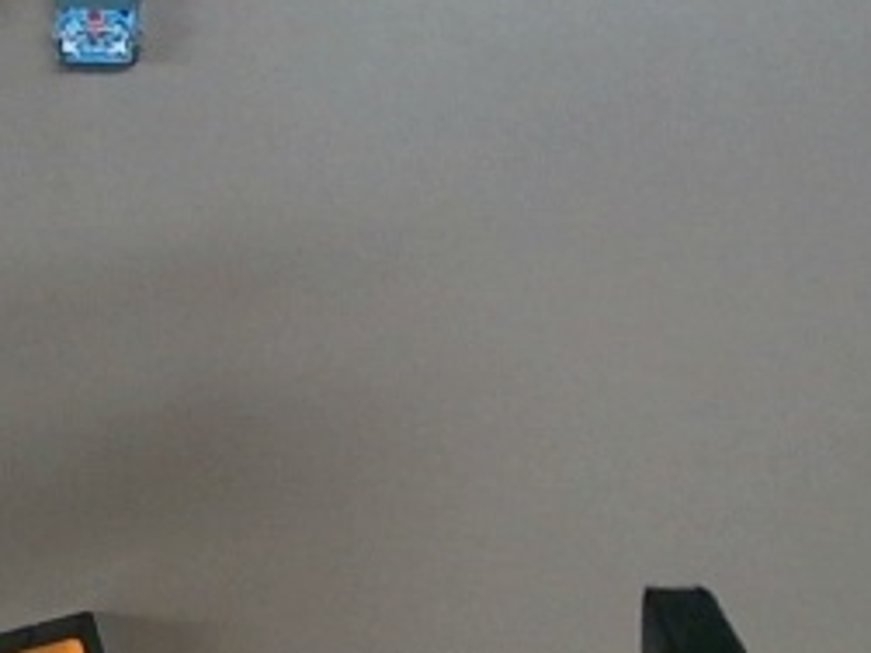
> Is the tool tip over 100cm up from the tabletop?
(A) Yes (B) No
B
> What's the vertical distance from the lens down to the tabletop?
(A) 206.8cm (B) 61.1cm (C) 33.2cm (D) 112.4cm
B
